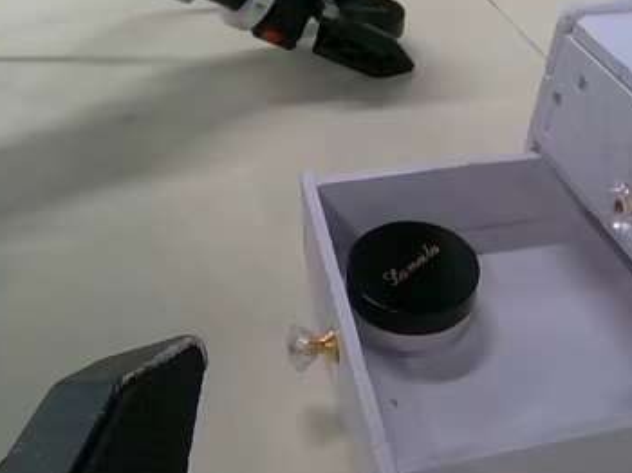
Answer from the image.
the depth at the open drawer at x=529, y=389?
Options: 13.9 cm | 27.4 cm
27.4 cm
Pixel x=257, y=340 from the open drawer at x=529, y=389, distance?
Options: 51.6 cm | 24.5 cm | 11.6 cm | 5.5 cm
11.6 cm
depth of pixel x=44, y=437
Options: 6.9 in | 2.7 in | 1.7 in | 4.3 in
2.7 in
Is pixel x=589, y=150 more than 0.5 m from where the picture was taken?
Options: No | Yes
No
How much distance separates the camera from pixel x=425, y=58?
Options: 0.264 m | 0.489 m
0.489 m
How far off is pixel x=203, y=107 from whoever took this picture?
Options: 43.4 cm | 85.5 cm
43.4 cm
